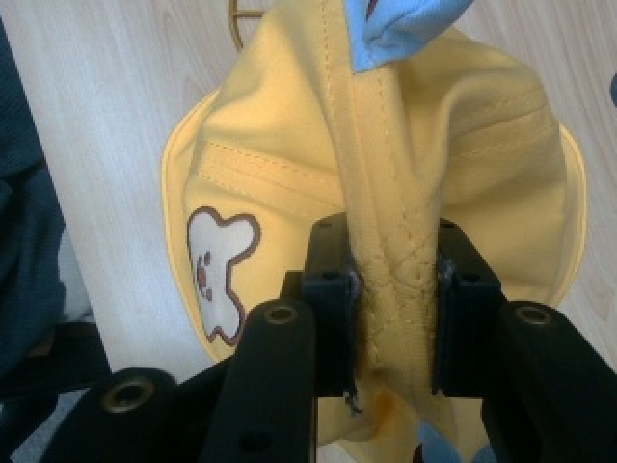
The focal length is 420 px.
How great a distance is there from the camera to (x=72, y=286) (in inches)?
15.87

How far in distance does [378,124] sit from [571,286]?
364 mm

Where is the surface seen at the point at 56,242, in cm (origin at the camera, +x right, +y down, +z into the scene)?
(-22.8, 1.0, 39.9)

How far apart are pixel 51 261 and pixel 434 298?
1.328ft

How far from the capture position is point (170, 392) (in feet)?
0.20

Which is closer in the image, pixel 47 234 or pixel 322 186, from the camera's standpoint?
pixel 322 186

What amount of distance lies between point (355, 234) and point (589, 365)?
0.05 meters

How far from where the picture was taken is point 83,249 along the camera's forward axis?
352mm

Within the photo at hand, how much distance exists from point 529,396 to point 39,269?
17.14 inches

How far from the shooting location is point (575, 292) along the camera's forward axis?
1.179 ft

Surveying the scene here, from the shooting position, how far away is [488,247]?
5.66 inches

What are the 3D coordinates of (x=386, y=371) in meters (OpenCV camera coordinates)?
(0.017, 0.030, 0.088)

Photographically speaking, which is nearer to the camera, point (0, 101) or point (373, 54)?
point (373, 54)

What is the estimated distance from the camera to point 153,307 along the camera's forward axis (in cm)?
35.1

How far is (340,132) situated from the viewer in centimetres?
8.4

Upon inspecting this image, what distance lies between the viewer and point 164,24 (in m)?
0.36

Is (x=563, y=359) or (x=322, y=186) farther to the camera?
(x=322, y=186)
